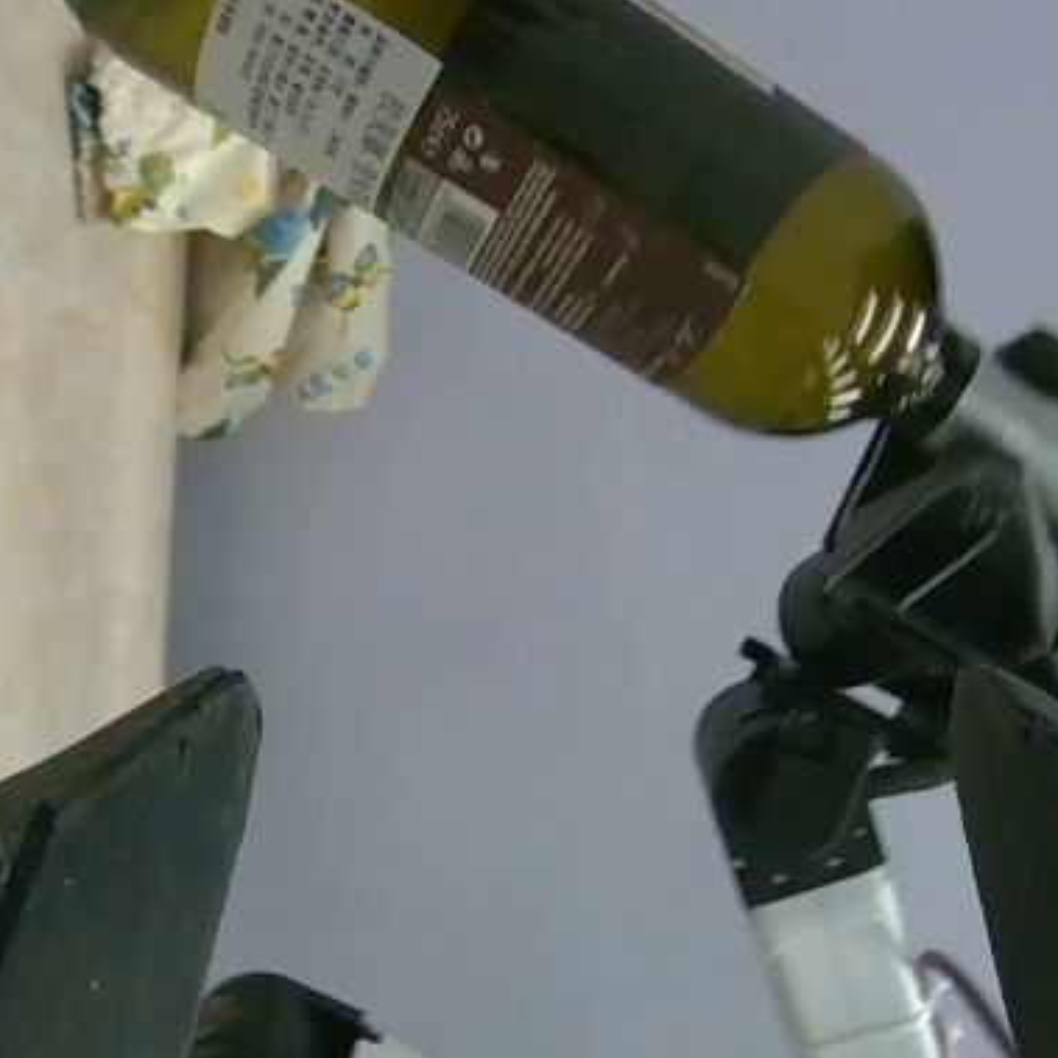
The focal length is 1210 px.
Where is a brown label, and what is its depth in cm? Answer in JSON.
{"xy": [492, 196], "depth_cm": 26.5}
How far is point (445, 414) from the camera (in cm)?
77.0
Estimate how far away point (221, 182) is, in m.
0.62
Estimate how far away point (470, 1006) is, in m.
0.83
